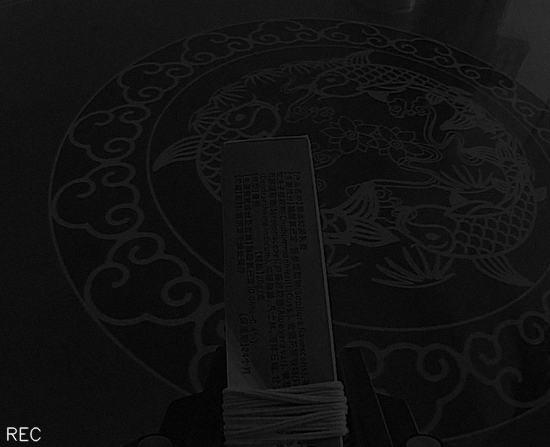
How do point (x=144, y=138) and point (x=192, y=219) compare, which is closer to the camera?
point (x=192, y=219)
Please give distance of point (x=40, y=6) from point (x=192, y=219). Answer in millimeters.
roughly 338 millimetres
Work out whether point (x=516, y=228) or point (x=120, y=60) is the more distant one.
point (x=120, y=60)
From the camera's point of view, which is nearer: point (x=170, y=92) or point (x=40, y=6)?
point (x=170, y=92)
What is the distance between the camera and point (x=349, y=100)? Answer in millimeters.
roughly 287 millimetres
